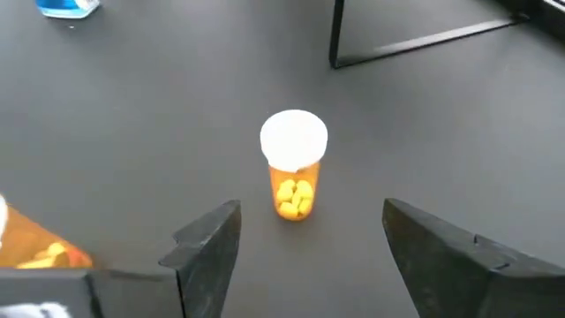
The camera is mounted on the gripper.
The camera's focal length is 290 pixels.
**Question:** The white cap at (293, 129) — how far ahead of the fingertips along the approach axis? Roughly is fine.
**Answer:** around 2 centimetres

